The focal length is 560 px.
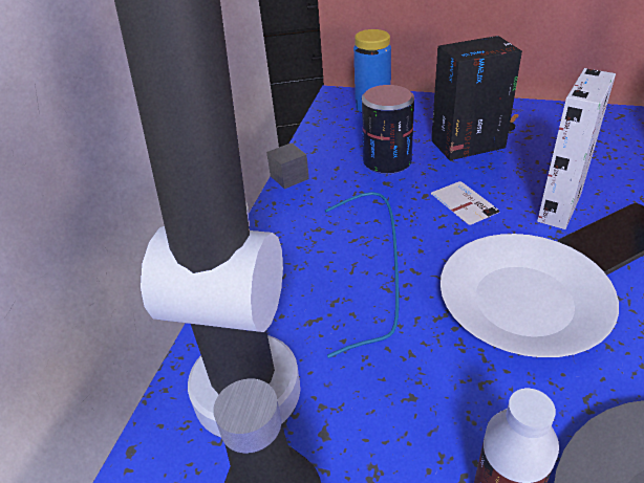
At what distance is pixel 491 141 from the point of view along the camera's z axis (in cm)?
83.8

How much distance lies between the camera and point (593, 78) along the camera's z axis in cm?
63.1

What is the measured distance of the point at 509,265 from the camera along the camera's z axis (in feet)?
2.122

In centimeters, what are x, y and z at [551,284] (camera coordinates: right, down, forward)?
(26.2, 4.9, 61.9)

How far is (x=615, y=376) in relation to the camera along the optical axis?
524 mm

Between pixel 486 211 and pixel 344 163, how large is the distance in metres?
0.231

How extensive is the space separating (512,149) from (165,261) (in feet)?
2.040

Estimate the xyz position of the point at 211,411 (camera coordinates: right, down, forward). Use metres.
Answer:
(-0.096, 0.149, 0.492)

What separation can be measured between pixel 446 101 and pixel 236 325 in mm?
526

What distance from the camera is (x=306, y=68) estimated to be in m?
1.930

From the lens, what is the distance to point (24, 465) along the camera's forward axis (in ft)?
1.859

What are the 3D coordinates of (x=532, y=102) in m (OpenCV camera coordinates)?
(0.372, -0.247, 0.966)

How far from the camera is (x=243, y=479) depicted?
0.926ft

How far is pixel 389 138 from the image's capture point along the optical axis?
30.58 inches

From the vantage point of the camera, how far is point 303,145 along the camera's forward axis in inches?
35.42

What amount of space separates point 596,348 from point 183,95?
18.32 inches
